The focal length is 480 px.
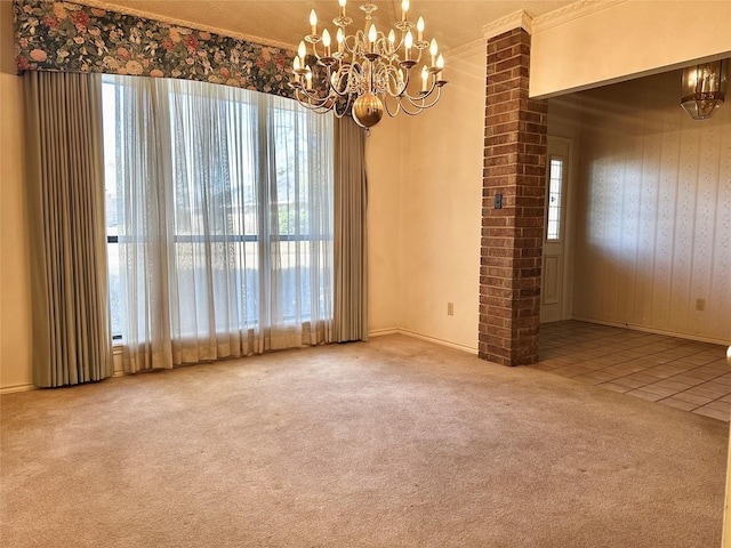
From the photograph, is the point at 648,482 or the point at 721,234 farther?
the point at 721,234

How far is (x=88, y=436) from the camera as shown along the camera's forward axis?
103 inches

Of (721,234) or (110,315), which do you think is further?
(721,234)

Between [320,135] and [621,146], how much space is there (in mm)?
3565

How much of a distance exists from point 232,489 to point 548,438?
1635mm

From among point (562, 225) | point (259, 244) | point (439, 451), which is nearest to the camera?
point (439, 451)

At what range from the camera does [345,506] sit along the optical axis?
1.97 meters

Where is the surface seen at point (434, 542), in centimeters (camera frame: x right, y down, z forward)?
(25, 97, 175)

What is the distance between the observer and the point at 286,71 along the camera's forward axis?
4086 millimetres

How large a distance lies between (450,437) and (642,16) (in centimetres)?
287

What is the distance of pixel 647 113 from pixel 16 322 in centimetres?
623

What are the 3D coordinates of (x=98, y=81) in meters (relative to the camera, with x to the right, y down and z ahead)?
(-1.87, -1.35, 3.39)

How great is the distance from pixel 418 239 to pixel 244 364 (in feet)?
6.91

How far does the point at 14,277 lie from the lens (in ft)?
10.7

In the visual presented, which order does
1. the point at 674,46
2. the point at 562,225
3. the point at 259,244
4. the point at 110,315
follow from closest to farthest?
the point at 674,46 < the point at 110,315 < the point at 259,244 < the point at 562,225

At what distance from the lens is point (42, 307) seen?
3281 mm

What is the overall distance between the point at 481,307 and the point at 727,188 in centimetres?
280

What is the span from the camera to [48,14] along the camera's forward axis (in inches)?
124

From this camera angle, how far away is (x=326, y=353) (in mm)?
4348

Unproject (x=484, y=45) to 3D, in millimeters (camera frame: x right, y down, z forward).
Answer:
(1003, -1925, 4062)

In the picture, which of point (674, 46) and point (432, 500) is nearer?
point (432, 500)

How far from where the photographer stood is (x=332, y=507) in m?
1.96

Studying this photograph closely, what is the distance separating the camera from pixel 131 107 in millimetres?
3539
